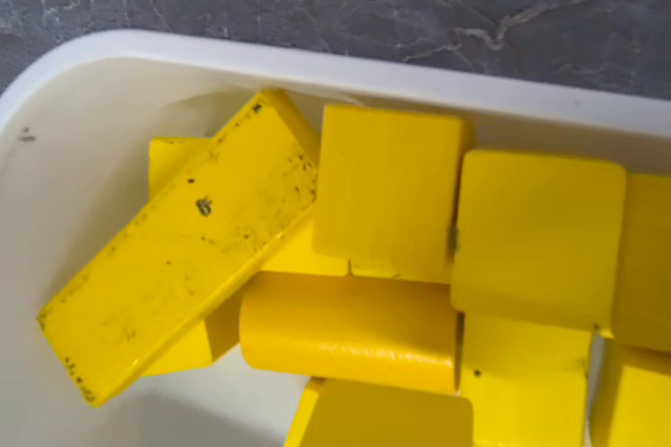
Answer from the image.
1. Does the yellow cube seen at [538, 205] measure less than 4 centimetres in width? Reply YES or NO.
YES.
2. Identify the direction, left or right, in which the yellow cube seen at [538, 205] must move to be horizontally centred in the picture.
left
